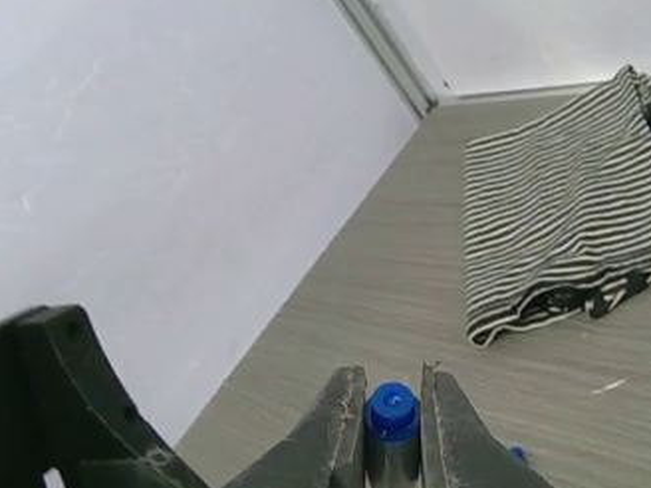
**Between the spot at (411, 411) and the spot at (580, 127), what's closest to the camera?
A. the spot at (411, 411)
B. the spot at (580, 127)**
A

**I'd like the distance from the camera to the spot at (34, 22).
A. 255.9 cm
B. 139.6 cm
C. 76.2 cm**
C

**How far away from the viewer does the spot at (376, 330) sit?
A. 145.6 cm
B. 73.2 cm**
B

